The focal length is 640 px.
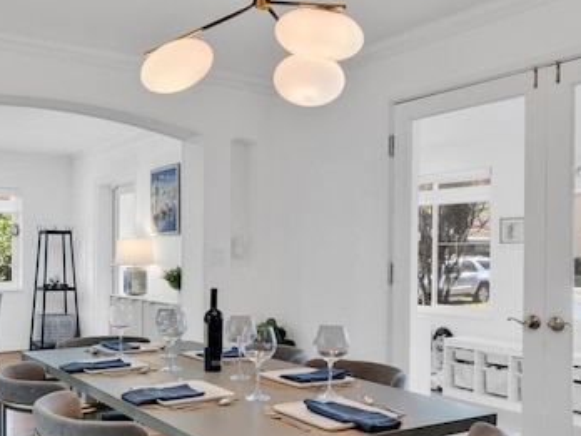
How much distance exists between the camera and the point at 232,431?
1580 millimetres

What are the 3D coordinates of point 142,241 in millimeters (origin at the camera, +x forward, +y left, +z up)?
(6526, 1549, -244)

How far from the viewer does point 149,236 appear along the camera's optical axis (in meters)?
6.85

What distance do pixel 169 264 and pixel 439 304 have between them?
3394 mm

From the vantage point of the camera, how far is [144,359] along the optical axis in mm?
2520

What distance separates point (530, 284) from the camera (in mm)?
3326

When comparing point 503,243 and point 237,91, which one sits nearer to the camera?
point 503,243

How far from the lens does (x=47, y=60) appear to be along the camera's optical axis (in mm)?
3842

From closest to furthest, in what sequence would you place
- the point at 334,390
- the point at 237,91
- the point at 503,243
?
the point at 334,390, the point at 503,243, the point at 237,91

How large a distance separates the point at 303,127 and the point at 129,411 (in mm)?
3230

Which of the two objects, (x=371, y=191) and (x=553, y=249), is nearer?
(x=553, y=249)

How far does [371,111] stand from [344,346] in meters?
2.45

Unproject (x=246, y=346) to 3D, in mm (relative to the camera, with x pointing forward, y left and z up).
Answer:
(2105, 149, -431)

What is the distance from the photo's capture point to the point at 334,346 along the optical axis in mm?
2034

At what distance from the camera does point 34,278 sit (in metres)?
8.13

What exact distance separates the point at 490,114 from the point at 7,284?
21.7 feet

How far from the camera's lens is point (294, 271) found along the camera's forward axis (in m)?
4.74

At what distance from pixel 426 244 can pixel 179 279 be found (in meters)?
2.95

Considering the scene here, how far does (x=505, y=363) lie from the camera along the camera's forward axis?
11.4 ft

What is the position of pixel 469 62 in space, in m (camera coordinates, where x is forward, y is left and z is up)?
(3.66, -0.94, 0.82)

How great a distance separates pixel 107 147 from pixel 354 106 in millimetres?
4204

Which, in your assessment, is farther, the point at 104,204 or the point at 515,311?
the point at 104,204

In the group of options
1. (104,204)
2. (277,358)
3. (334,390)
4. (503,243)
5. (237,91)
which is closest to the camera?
(334,390)
